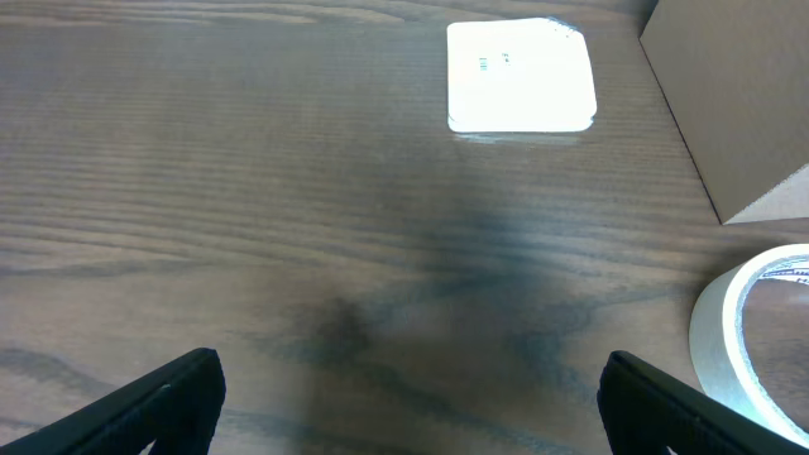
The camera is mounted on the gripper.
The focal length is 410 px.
Which side of centre, left or right, is the only one the box at x=726, y=46 is present in?
(1) right (2) left
Answer:
(1) right
Which way, right or left, should the white tape roll be pushed, as seen from the camera, to bring it to the middle of the picture?
(1) left (2) right
Answer:
(1) left
Would turning the camera to the left make the white tape roll drift toward the edge of the frame?
(1) no (2) yes
Answer:
(2) yes
